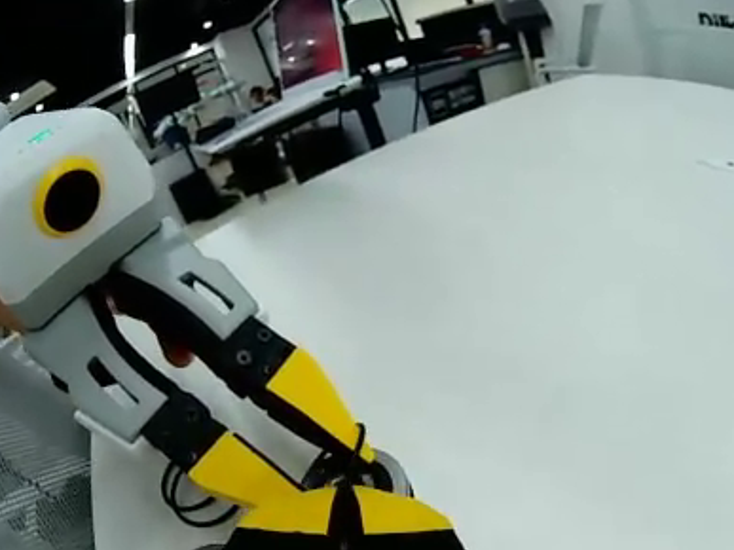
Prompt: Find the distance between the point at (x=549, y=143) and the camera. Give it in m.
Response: Roughly 0.408 metres

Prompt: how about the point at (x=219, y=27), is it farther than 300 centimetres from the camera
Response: Yes

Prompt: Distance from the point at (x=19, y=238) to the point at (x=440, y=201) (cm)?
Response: Roughly 32.0 centimetres

